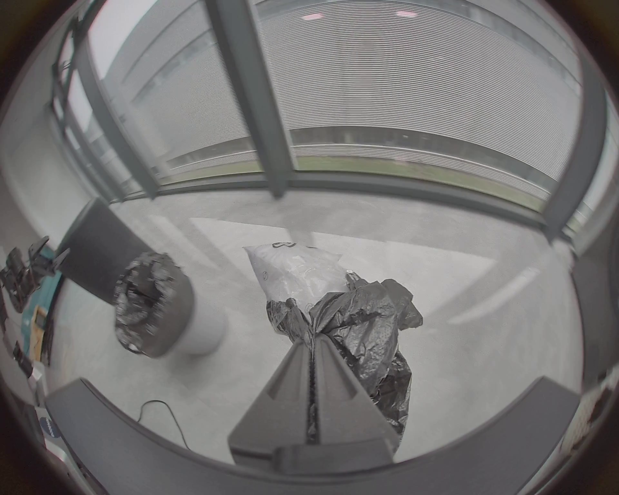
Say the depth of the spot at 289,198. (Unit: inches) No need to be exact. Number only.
30
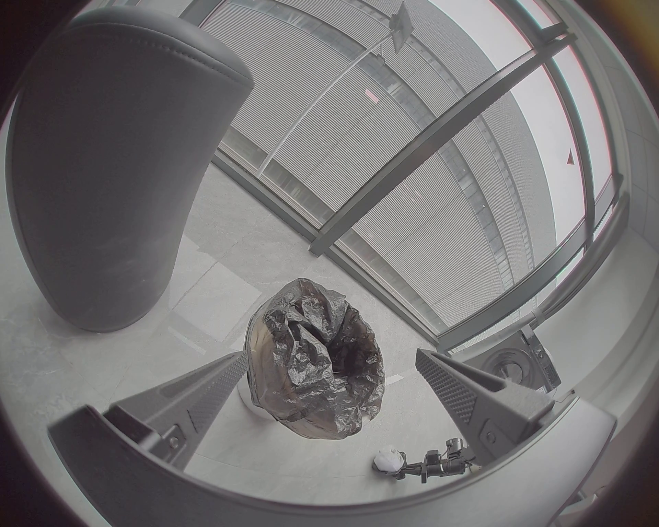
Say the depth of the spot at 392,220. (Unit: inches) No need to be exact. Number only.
36
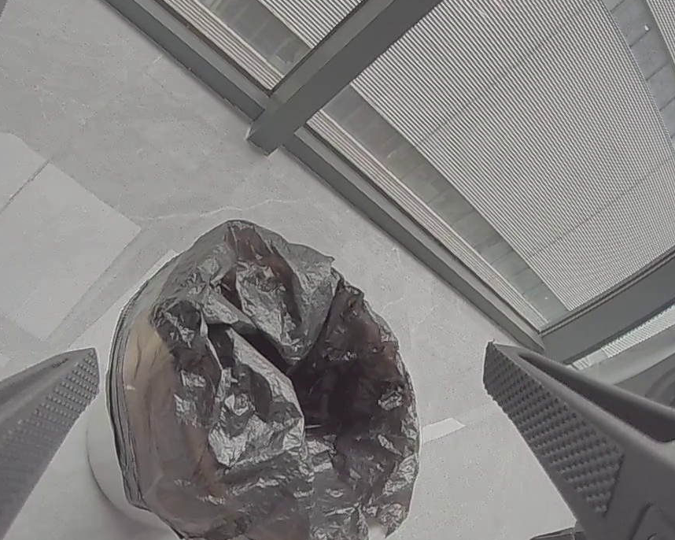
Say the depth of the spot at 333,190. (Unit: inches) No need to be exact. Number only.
41
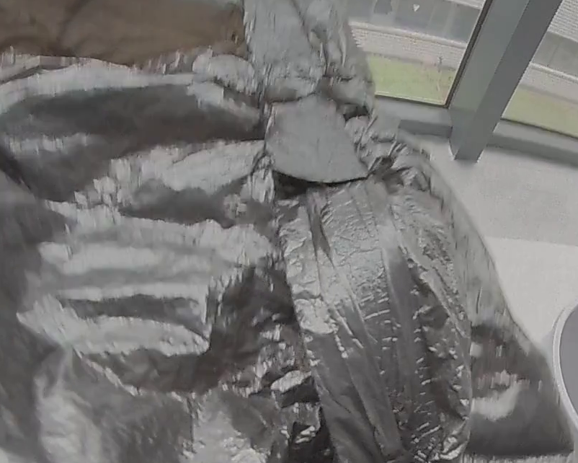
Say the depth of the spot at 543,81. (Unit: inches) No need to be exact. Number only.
32
